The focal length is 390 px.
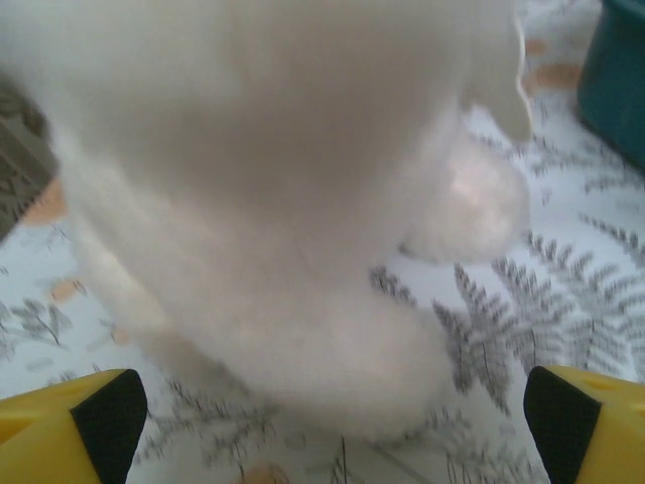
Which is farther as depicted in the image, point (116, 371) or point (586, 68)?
point (586, 68)

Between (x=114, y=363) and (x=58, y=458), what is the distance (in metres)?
0.11

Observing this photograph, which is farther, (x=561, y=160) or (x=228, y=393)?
(x=561, y=160)

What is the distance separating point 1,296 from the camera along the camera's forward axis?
196mm

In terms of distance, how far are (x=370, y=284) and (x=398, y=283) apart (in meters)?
0.01

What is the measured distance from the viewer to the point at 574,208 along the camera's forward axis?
0.593ft

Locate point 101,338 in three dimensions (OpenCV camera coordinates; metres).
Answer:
(-0.100, 0.042, 0.173)

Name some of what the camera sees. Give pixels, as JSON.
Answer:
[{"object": "white plush", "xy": [273, 202]}]

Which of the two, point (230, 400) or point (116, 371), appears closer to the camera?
point (116, 371)

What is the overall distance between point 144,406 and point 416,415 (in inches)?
3.50

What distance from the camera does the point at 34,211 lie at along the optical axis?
9.21 inches

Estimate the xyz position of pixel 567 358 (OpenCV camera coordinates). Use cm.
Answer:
(8.8, 4.2, 14.1)

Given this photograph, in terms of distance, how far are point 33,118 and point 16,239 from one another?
0.464 ft

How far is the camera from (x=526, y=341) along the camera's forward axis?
0.482ft

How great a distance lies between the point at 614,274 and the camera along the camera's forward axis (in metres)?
0.16

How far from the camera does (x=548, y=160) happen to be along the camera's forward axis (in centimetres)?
20.1

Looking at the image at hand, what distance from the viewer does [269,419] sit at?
14.2 cm

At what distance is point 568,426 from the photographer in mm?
77
